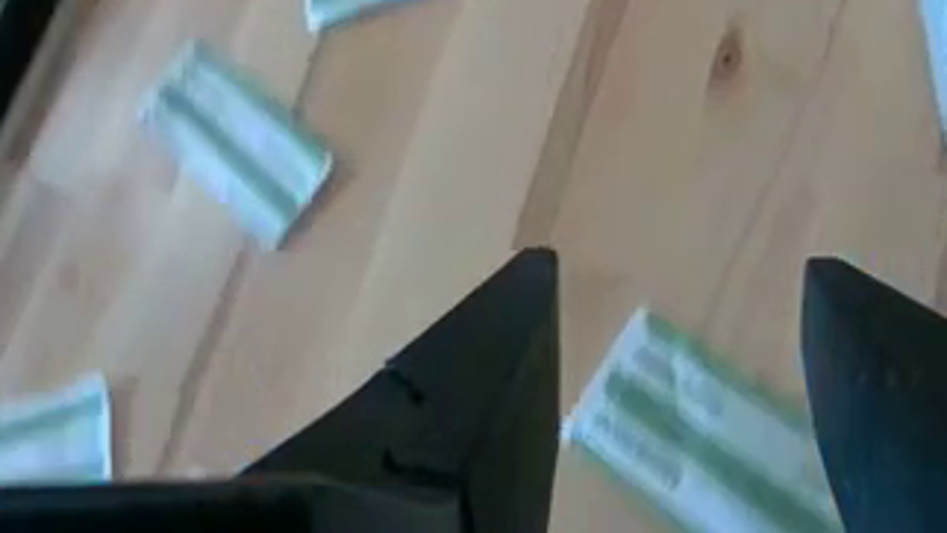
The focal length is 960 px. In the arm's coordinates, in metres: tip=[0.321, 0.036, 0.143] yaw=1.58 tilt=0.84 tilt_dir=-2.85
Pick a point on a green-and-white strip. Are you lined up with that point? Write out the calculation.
Green-and-white strip: pixel (701, 454)
Where the gripper would land if lowered straight down: (817, 444)
Error right in the image ≈ -0.028 m
Error up in the image ≈ -0.002 m
Image right, in the arm's axes = (cos(yaw), sin(yaw)) = (cos(1.58), sin(1.58)) = (-0.009, 1.000)
Image up, in the arm's axes = (-sin(yaw), cos(yaw)) = (-1.000, -0.009)
Move = error right · image right + error up · image up = -0.028 · (-0.009, 1.000) + (-0.002) · (-1.000, -0.009) = (0.002, -0.028) m
New position = tip + move = (0.321, 0.036) + (0.002, -0.028) = (0.323, 0.008) m
Distance to move = √(0.002² + (-0.028)²) = 0.028 m
Lined up (within 0.02 m)? 0.028 ≥ 0.02, so no
